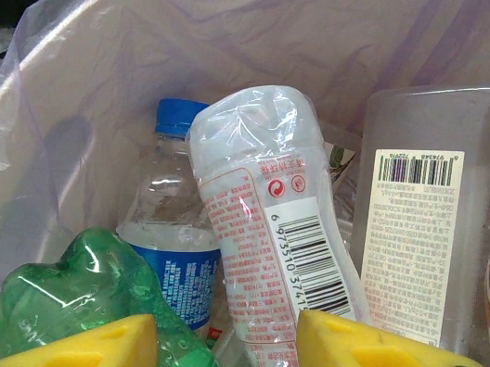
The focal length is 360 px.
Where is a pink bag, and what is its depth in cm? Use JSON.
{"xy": [204, 34], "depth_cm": 15.0}
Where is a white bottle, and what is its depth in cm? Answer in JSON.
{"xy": [269, 230], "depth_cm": 13.4}
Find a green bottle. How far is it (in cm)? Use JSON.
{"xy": [101, 304], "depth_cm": 12.5}
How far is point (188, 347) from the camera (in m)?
0.14
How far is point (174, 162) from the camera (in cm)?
18.0
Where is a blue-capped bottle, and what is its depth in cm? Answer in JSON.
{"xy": [171, 212], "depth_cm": 17.4}
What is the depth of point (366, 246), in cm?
15.5
